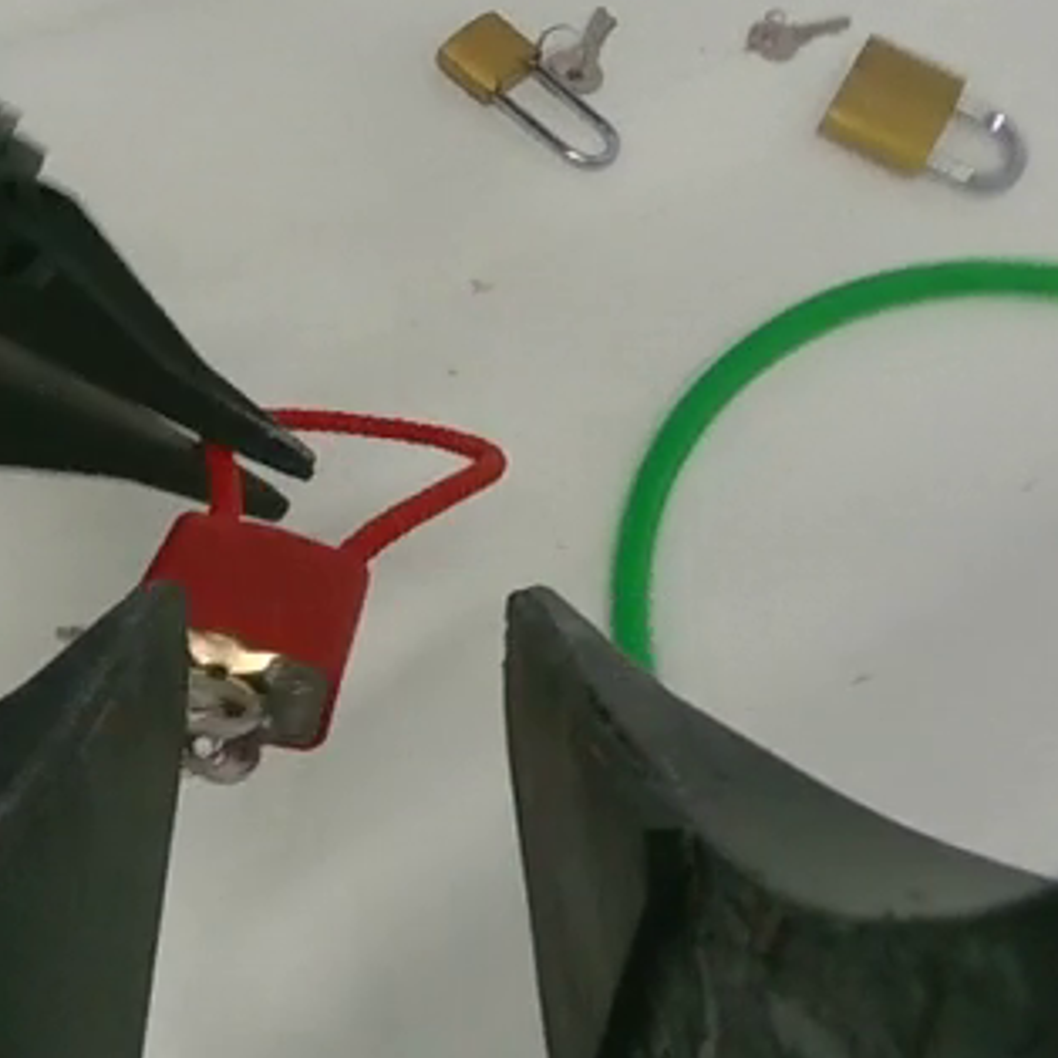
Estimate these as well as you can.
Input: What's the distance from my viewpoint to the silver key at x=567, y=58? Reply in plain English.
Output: About 48.1cm.
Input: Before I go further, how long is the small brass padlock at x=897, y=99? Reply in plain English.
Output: Around 7.4cm, longest side.
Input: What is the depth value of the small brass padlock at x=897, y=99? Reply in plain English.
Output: 47.5cm.
